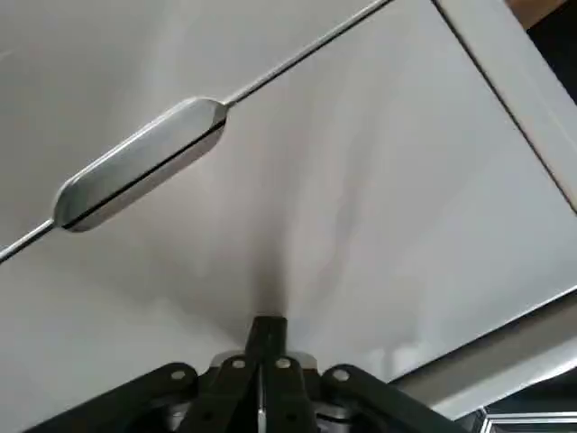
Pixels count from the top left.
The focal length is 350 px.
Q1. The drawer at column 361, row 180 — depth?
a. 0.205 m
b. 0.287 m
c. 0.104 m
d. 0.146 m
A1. d

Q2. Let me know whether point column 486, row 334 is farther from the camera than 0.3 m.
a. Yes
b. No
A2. b

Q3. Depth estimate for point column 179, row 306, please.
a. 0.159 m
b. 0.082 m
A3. a

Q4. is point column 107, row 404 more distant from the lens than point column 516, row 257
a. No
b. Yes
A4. a

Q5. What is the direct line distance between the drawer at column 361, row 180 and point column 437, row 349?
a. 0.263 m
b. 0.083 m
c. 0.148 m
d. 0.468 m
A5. b

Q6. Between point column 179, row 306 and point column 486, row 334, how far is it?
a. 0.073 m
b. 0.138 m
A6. b

